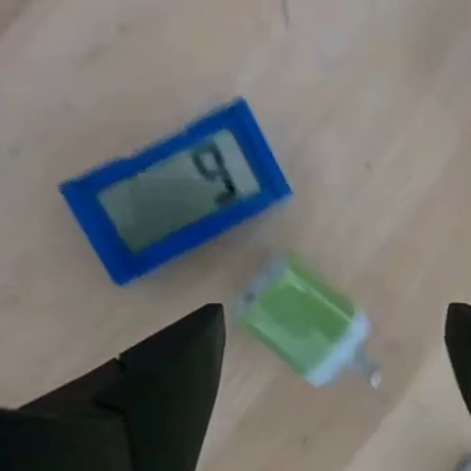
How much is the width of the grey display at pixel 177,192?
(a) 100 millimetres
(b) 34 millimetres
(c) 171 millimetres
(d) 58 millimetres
b
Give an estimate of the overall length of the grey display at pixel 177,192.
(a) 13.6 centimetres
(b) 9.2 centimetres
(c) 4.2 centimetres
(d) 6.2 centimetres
d
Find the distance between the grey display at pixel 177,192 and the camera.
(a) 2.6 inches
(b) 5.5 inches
b
